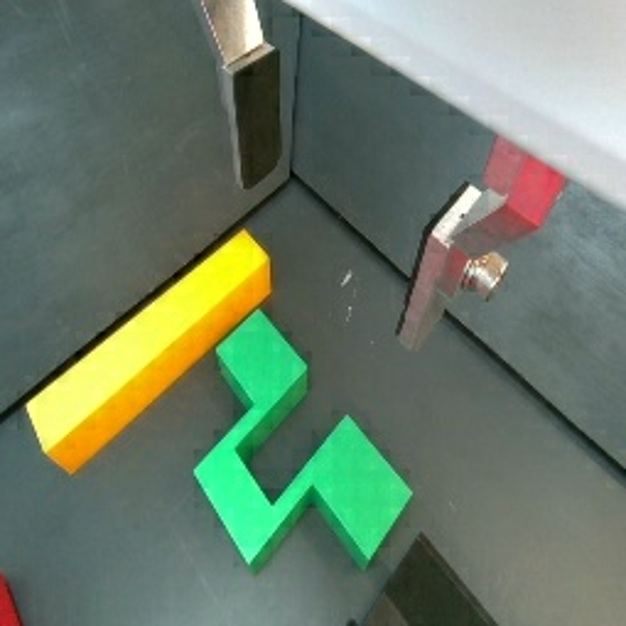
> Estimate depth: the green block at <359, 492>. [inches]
10.0 inches
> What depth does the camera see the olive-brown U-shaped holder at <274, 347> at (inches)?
olive-brown U-shaped holder not found
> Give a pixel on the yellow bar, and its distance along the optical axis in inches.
<150, 349>, 11.6 inches
